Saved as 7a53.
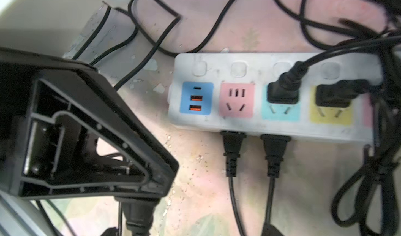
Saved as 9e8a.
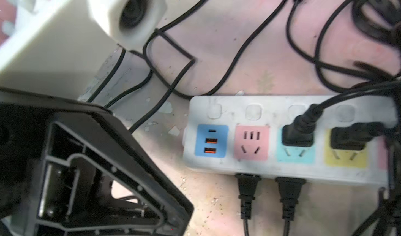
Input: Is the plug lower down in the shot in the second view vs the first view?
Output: yes
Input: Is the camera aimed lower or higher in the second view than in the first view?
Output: higher
